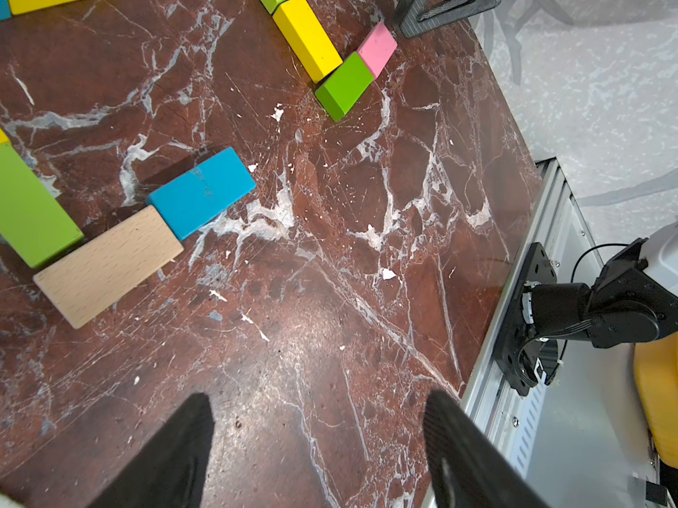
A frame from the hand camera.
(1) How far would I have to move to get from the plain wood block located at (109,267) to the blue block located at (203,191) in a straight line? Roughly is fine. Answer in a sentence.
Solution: The 3D distance between the plain wood block located at (109,267) and the blue block located at (203,191) comes to 6 centimeters.
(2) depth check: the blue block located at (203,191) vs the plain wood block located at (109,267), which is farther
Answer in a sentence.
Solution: Comparing how far the blue block located at (203,191) and the plain wood block located at (109,267) are from the camera, the farther is the blue block.
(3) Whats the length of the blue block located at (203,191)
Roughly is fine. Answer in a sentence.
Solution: The longest visible dimension of the blue block located at (203,191) is 6 centimeters.
